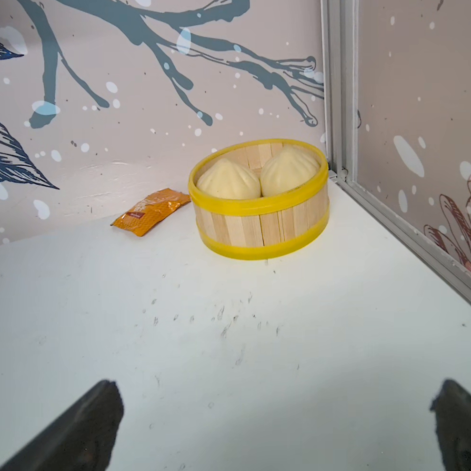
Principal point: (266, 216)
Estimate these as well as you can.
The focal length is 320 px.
[request] Please provide the camera-relative position of the bamboo steamer as an (x, y, z) triple in m, using the convention x right, y down, z forward.
[reply] (-0.011, 0.013, 0.326)
[request] Estimate where the orange sachet is relative to the camera in 3D, returning x, y, z in m with axes x right, y down, z forward.
[reply] (-0.160, -0.001, 0.427)
